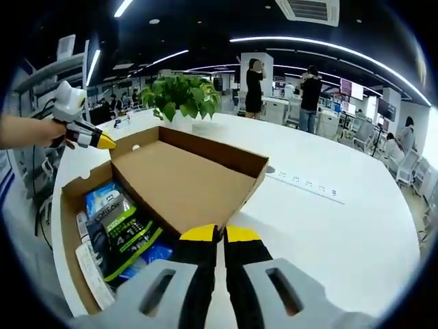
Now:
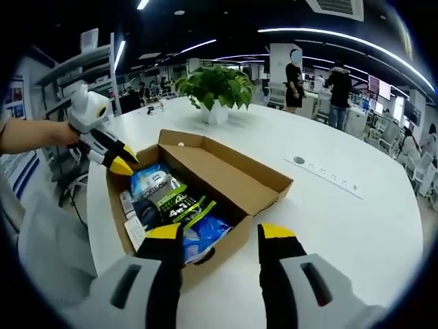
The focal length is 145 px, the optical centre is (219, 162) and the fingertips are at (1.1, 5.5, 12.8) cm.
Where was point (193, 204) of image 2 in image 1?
[140, 231]
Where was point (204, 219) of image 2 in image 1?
[151, 248]
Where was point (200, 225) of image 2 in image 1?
[149, 255]
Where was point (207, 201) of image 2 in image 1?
[153, 227]
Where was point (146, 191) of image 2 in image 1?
[99, 213]
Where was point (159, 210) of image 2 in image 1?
[108, 236]
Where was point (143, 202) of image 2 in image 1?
[96, 226]
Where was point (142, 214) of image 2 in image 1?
[94, 239]
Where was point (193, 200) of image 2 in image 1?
[140, 226]
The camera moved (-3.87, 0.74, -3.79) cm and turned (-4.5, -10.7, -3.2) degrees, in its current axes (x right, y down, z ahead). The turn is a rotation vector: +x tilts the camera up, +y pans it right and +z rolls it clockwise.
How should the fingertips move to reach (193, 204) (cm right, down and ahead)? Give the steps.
In image 1: (140, 231)
Lens distortion: too large to triangulate
Estimated depth ≈ 22.2 cm
Right of the camera ≈ -4.2 cm
Down from the camera ≈ 6.8 cm
From the fingertips = (right, down, depth) - fingertips = (-4.2, 6.8, 22.2) - (1.1, 5.5, 12.8) = (-5.3, 1.3, 9.4) cm
Between the fingers? no
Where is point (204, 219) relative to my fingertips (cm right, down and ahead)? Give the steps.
In image 1: (151, 248)
Lens distortion: too large to triangulate
Estimated depth ≈ 20.0 cm
Right of the camera ≈ -2.2 cm
Down from the camera ≈ 8.5 cm
From the fingertips = (right, down, depth) - fingertips = (-2.2, 8.5, 20.0) - (1.1, 5.5, 12.8) = (-3.3, 3.0, 7.2) cm
Between the fingers? no
